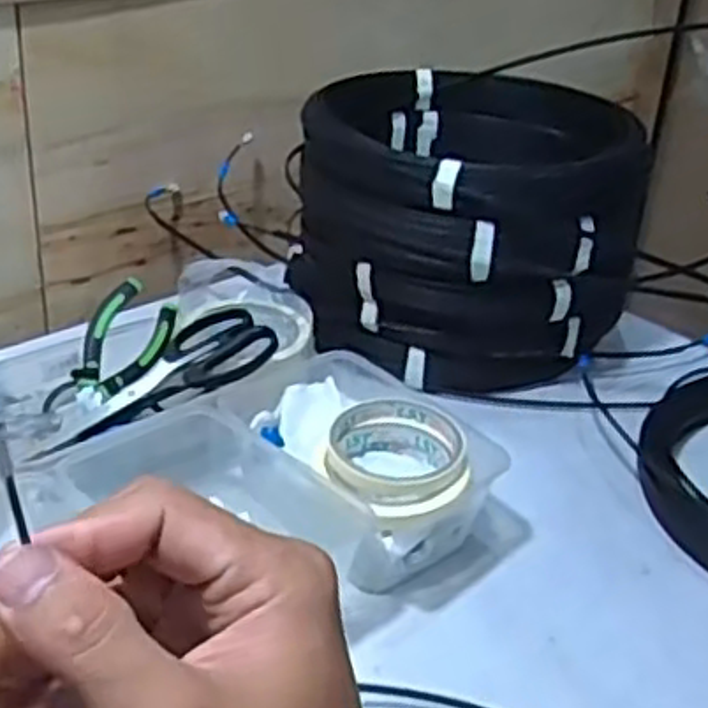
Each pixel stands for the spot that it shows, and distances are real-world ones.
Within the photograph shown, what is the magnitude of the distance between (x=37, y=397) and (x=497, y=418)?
34.4 centimetres

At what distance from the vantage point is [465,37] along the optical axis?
1.209m

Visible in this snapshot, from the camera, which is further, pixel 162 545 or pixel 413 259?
pixel 413 259

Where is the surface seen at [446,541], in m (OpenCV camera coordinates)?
(0.059, 0.119, 0.655)

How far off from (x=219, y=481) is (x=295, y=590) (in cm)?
46.4

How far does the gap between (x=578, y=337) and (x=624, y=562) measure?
21.5 cm

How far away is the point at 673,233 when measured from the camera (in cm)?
160.2

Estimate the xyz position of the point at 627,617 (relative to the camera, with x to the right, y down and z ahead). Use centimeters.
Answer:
(16.8, 16.2, 63.4)

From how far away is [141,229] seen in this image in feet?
3.475

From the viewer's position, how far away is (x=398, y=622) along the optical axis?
2.028 ft

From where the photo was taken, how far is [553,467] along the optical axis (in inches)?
30.17

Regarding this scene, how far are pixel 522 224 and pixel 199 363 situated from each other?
0.820ft

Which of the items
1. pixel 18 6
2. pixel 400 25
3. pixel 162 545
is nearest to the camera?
pixel 162 545

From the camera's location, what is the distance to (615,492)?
745 mm

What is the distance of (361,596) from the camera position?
63.1 centimetres

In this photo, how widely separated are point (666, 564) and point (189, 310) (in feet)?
1.258

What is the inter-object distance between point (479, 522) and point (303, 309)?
0.721 feet

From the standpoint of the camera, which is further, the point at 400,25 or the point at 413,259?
the point at 400,25

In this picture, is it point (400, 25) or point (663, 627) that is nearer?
point (663, 627)

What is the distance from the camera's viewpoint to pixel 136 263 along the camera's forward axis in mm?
1079

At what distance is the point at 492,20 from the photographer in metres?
1.215

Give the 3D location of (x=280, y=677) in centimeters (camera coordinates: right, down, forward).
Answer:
(-1.8, 8.0, 25.2)

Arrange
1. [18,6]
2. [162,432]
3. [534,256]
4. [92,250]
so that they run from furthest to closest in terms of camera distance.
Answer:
[92,250], [18,6], [534,256], [162,432]
